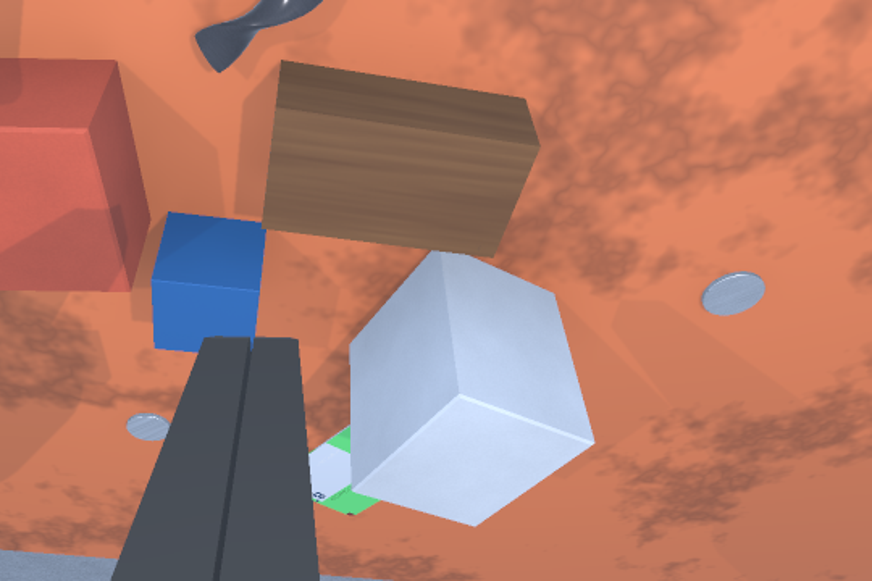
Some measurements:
left or right to line up w/ the coin near x=733, y=292?
Answer:
Right.
Determine if the cube near x=205, y=280 is positioned left of the end effector. True or false?
Answer:
True.
Tell the distance of the fingers tips to the box near x=462, y=392.
Answer:
Roughly 0.120 m.
Please say distance from gripper finger tip until the coin near x=147, y=426.
Answer:
Roughly 0.245 m.
